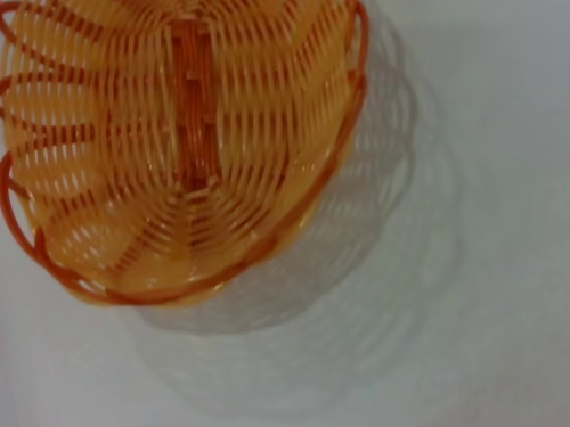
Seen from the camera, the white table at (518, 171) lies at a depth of 10.1 inches.
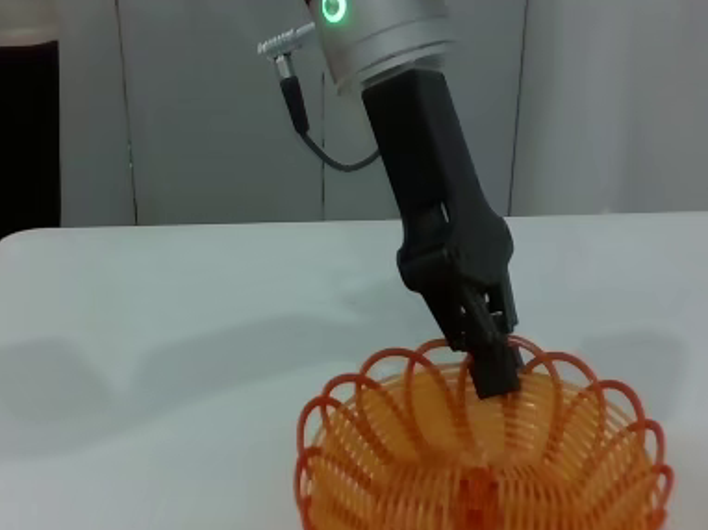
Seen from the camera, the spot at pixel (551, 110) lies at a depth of 67.8 inches.
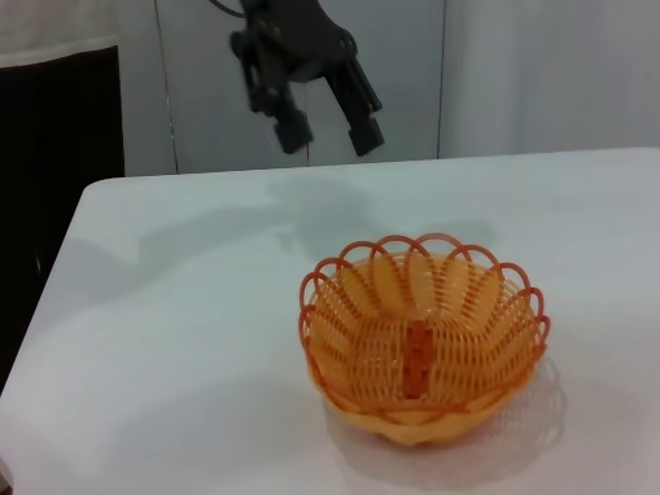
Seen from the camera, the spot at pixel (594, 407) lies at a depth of 17.8 inches.
